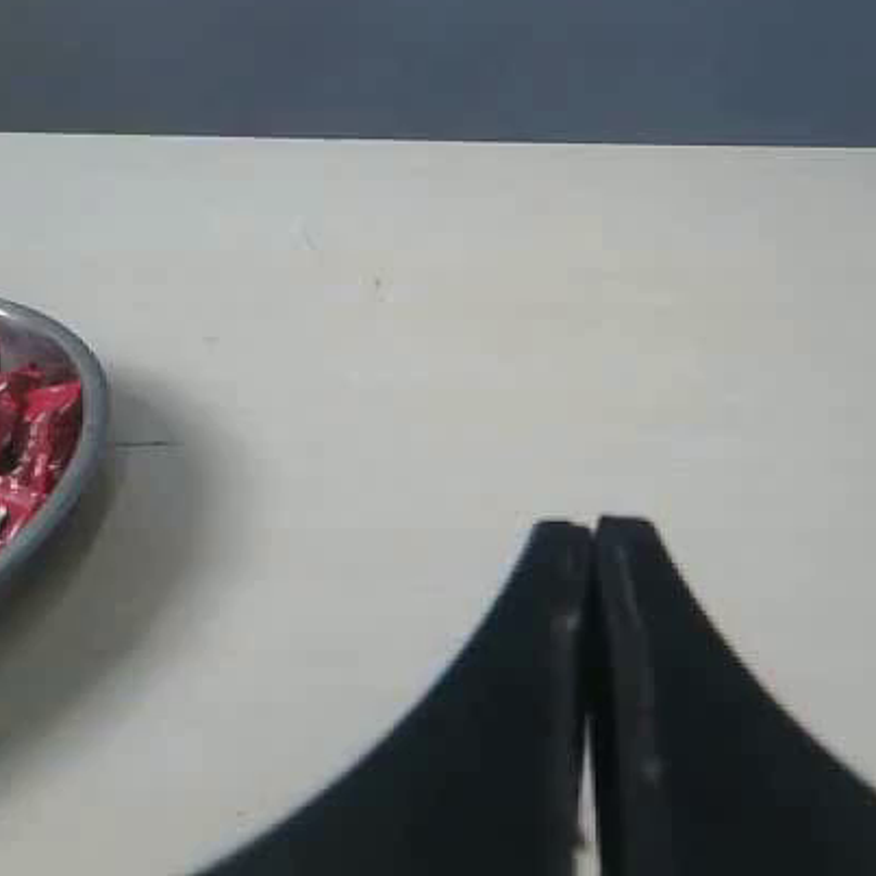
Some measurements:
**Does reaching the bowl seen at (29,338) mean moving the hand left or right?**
left

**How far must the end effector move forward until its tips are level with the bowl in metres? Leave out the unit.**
0.291

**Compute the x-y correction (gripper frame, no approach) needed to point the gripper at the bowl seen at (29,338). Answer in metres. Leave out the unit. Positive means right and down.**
(-0.218, 0.085)

